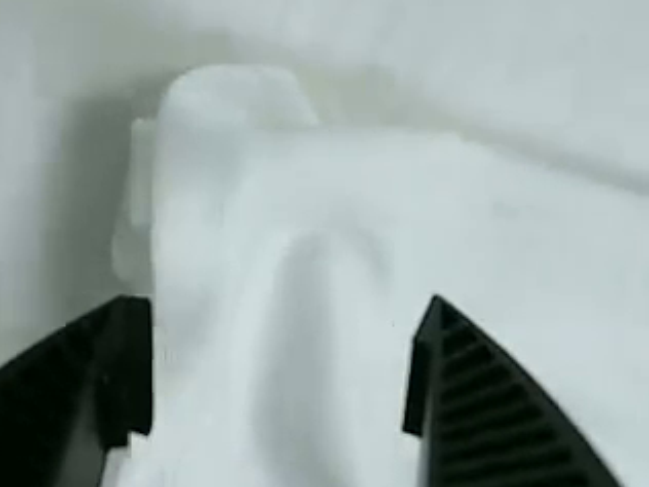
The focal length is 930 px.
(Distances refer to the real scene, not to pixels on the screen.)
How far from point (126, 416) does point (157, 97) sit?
80 millimetres

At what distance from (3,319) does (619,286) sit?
0.132 meters

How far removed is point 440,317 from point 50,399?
0.171 ft

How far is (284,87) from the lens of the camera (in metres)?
0.187

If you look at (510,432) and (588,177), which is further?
(588,177)

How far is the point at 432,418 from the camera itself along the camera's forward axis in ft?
0.350

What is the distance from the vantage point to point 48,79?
181mm

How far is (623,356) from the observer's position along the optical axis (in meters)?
0.214

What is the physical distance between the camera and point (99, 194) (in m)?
0.189

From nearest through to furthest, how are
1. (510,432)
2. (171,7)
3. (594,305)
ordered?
(510,432), (171,7), (594,305)

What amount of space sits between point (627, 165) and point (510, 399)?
4.11 inches

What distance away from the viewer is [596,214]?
0.203 metres

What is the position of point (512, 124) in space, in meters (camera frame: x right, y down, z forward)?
(0.038, -0.024, 0.195)

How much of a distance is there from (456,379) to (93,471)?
0.148ft

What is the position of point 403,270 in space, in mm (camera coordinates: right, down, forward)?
(16, 6, 200)

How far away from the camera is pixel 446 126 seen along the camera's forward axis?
19.3 centimetres

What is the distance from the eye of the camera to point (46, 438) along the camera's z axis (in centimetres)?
10.1

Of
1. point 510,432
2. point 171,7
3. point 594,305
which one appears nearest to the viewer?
point 510,432

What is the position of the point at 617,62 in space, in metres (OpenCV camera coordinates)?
(0.058, -0.036, 0.194)

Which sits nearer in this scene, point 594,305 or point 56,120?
point 56,120

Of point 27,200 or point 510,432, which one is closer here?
point 510,432

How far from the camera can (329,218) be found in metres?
0.194

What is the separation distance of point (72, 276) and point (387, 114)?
74 millimetres
